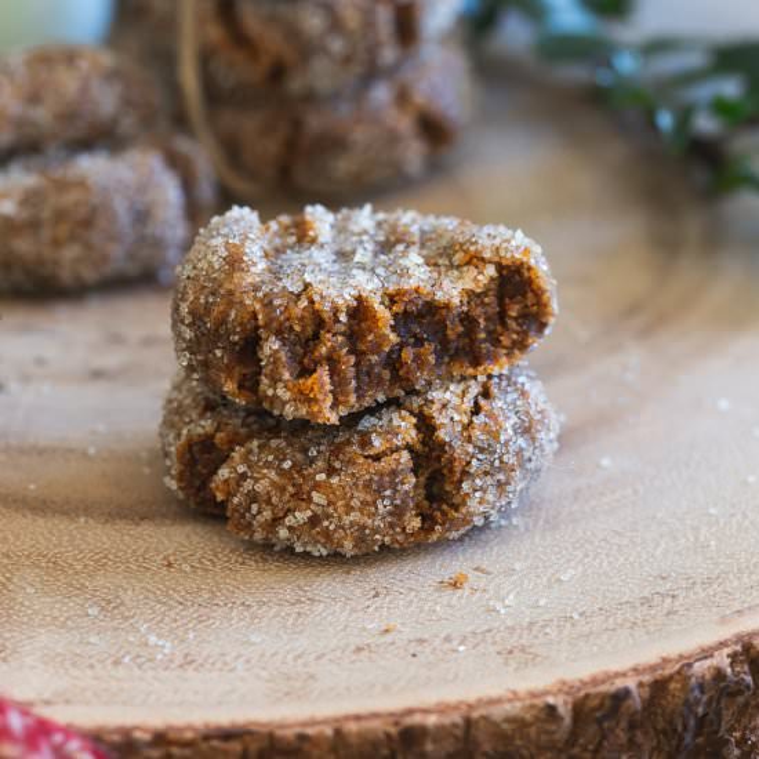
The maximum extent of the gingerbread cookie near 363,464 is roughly 5.0 centimetres.
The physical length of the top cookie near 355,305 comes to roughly 5.0 centimetres.
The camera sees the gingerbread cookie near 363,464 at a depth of 22.8 centimetres.
